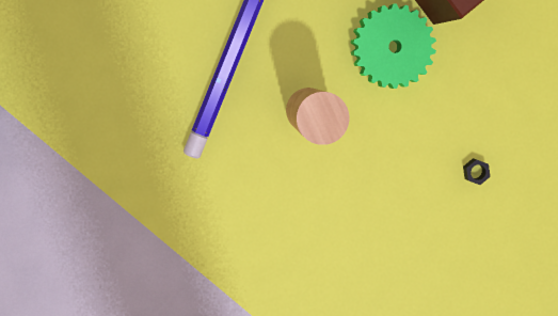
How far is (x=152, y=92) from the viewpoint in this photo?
0.394 metres

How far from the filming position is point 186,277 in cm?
41.0

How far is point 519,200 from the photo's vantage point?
41.6 cm

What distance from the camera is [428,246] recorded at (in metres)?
0.415

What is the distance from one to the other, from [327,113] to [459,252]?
0.447 ft

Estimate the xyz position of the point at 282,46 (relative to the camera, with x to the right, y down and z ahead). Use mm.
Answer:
(2, -61, 396)

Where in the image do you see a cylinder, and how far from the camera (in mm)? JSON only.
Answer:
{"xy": [318, 115], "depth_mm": 338}

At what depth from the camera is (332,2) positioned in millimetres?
395

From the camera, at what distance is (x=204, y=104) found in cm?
39.0

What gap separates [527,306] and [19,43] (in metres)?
0.321

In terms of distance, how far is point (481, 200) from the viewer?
0.414m

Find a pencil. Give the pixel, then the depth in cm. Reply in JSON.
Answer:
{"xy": [234, 48], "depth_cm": 38.5}

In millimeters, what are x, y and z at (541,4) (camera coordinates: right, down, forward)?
(147, -86, 402)

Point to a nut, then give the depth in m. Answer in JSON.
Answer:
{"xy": [483, 173], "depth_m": 0.408}

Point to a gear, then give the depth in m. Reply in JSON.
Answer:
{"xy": [405, 40], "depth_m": 0.389}

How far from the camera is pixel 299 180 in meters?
0.406
